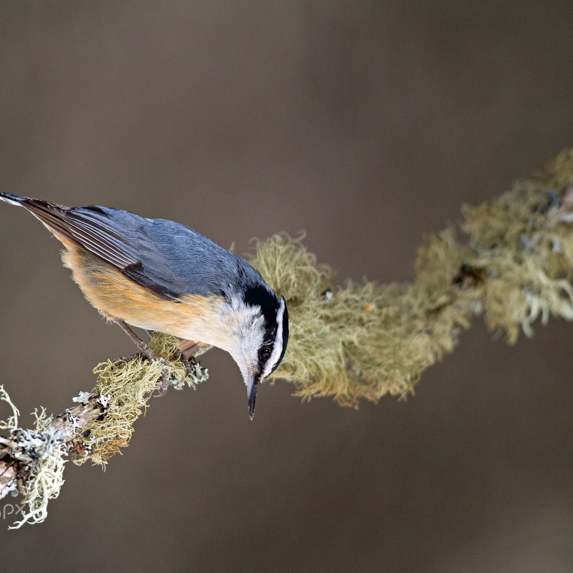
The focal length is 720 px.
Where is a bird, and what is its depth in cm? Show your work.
Position in the image: (169, 283)
Endpoints: (2, 193), (285, 347)
Size in pixels = √((285 - 2)² + (347 - 193)²) = 322 px
Real size ≈ 9.6 cm
Distance from the camera = focal length · real size / size in pixels = 720 · 9.6 / 322 = 21.5 cm
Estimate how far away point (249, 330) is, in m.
0.212
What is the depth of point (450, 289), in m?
0.249
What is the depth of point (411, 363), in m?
0.242
